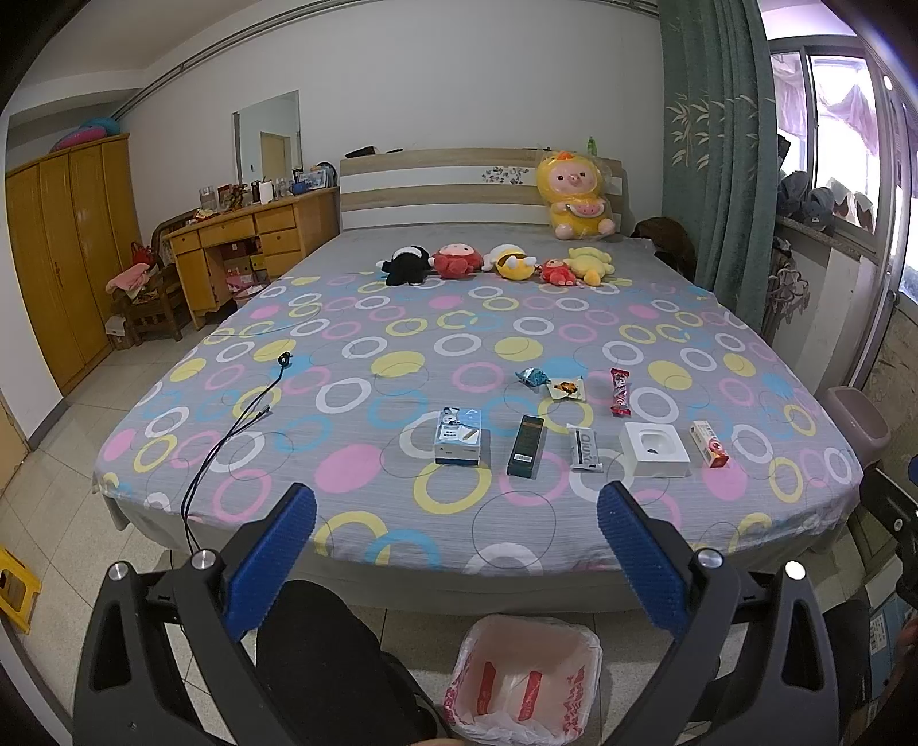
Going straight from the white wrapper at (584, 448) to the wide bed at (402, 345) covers 47.6 cm.
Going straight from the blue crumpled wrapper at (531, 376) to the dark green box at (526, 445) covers 18.0 cm.
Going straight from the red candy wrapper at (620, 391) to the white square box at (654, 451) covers 15.9 cm.
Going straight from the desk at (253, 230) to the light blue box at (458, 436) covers 192.9 cm.
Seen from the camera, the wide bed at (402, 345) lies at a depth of 80.3 cm.
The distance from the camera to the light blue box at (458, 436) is 48.8 cm.
